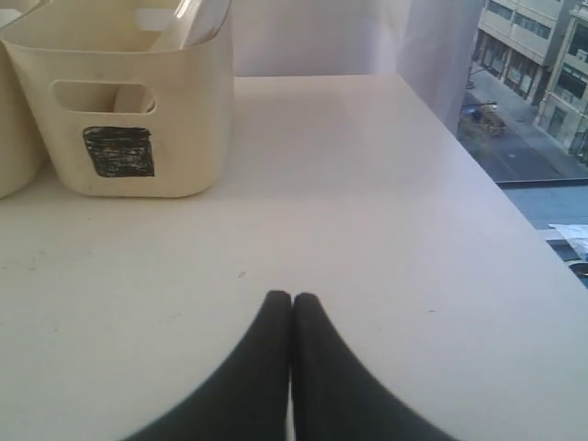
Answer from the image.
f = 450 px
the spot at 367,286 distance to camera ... 348 millimetres
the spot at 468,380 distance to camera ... 282 millimetres
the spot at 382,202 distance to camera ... 438 millimetres
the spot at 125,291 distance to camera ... 345 millimetres
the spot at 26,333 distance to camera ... 313 millimetres
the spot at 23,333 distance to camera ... 312 millimetres
